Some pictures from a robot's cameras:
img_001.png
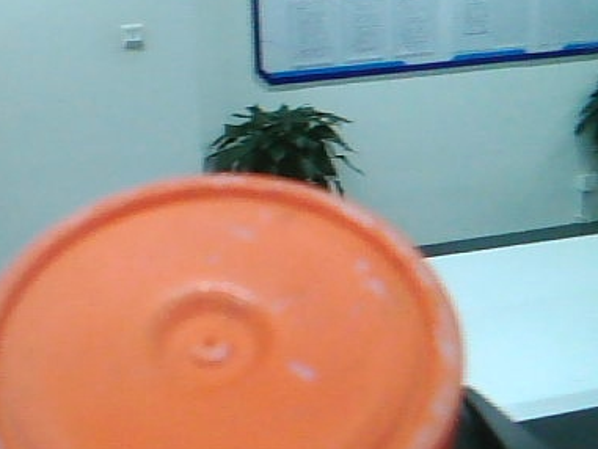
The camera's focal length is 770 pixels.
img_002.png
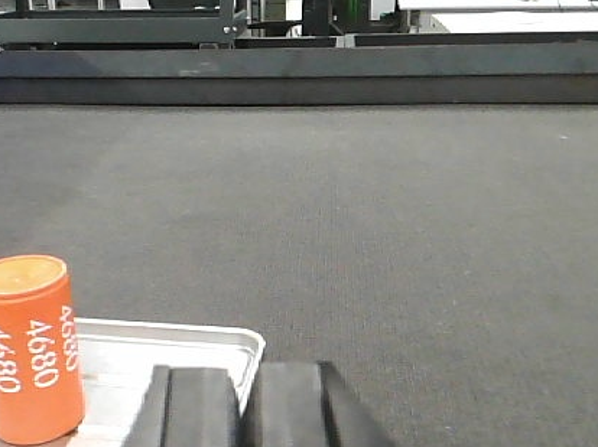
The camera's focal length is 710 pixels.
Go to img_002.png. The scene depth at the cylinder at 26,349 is 31 centimetres.
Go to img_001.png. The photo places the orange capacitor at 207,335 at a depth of 8 centimetres.
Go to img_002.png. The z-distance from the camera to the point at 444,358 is 41 centimetres.
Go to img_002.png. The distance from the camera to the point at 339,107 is 99 centimetres.
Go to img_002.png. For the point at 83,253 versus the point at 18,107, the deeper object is the point at 18,107.
